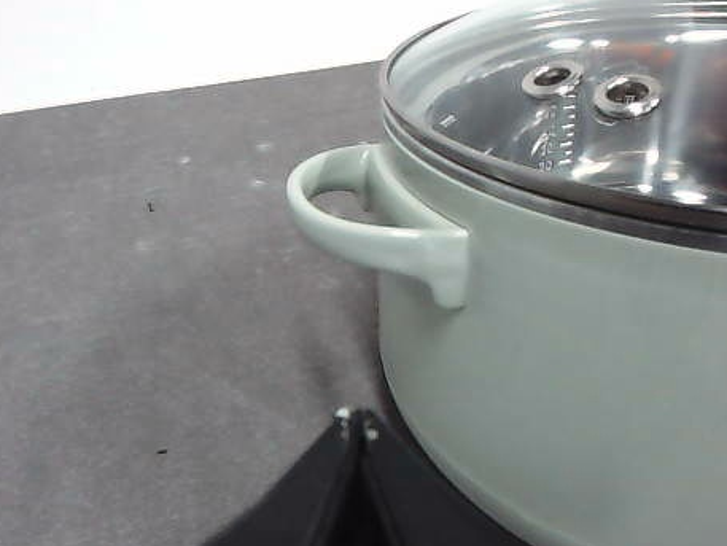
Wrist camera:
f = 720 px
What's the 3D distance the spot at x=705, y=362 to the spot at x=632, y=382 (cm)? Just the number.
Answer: 1.9
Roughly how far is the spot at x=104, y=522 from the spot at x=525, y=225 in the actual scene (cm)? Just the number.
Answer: 20.1
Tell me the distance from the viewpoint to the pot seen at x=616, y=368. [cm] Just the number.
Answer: 18.0
